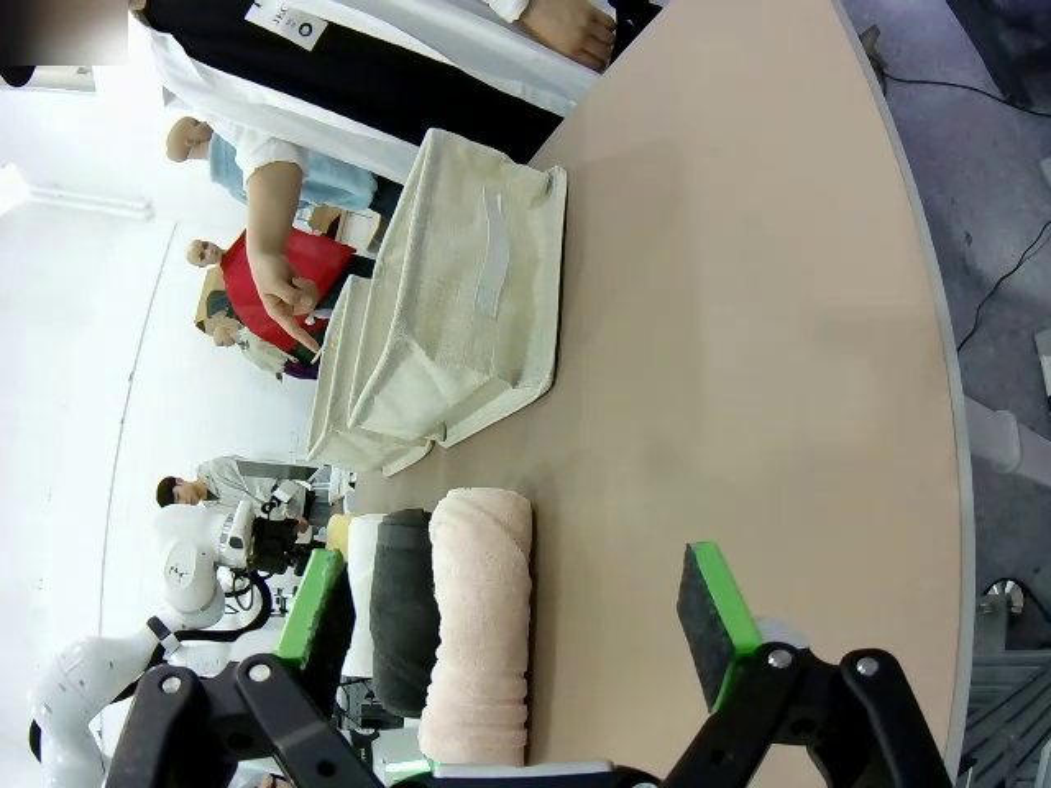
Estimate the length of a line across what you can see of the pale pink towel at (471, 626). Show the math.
Real span ≈ 6.3 cm
Endpoints: (441, 626), (528, 628)
Span in the image = √((528 - 441)² + (628 - 626)²) = 87 px
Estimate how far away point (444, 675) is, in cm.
39.1
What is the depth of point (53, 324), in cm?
383.2
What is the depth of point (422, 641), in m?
0.54
